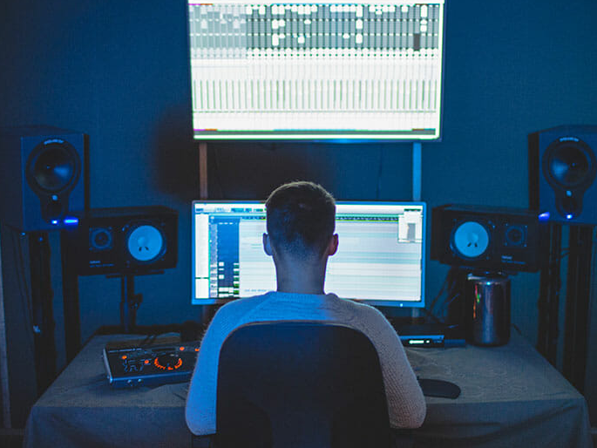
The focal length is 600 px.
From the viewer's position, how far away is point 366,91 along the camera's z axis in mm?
2444

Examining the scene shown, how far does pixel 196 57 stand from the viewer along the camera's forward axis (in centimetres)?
243

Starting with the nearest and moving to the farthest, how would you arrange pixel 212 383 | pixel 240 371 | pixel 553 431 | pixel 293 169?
pixel 240 371 → pixel 212 383 → pixel 553 431 → pixel 293 169

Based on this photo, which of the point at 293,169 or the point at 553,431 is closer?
the point at 553,431

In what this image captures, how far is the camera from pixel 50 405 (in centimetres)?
179

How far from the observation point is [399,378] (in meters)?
1.47

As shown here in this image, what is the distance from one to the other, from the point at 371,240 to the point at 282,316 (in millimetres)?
1129

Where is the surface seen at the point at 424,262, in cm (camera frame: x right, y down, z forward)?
(50, 15, 240)

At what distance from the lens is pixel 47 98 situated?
8.80 feet

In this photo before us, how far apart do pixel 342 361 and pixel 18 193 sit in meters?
1.54

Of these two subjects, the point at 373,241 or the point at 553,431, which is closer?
the point at 553,431

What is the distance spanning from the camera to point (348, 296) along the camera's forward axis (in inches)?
96.6

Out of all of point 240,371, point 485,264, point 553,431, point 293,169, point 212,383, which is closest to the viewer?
point 240,371

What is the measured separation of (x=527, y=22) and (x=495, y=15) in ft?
0.49

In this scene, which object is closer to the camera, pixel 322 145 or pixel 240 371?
pixel 240 371

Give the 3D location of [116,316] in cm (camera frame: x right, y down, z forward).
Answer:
(-84, 43, 278)

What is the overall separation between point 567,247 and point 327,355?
6.33ft

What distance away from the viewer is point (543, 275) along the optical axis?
2571 mm

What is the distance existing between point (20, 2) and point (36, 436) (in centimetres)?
186

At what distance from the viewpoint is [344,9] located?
2400 mm

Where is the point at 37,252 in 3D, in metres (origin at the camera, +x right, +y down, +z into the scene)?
(-1.01, 0.11, 2.34)

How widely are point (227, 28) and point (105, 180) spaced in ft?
2.88

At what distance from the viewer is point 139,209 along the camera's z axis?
2.43m
